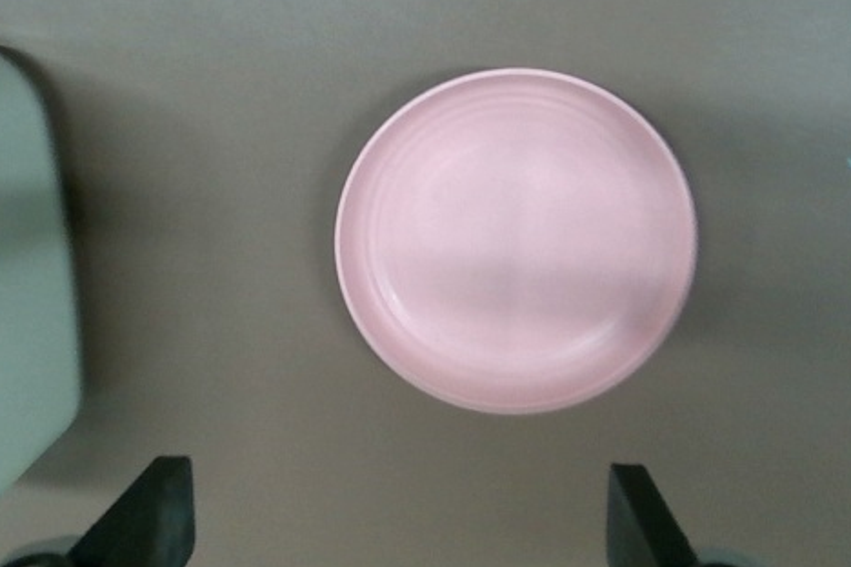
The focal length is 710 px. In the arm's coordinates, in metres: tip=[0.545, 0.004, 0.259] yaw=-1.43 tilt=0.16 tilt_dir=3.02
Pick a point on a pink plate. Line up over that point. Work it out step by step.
Pink plate: at (515, 228)
Going straight down, the gripper lands at: (445, 237)
Gap right in the picture ≈ 0.040 m
Gap up in the picture ≈ 0.005 m
Picture right, in the arm's axes = (cos(yaw), sin(yaw)) = (cos(-1.43), sin(-1.43)) = (0.140, -0.990)
Picture up, in the arm's axes = (-sin(yaw), cos(yaw)) = (0.990, 0.140)
Move = gap right × picture right + gap up × picture up = 0.040 × (0.140, -0.990) + 0.005 × (0.990, 0.140) = (0.011, -0.039) m
Goal = tip + move = (0.545, 0.004) + (0.011, -0.039) = (0.556, -0.035) m
Distance to move = √(0.011² + (-0.039)²) = 0.041 m
Lined up to begin with (within 0.02 m)? 0.041 ≥ 0.02, so no
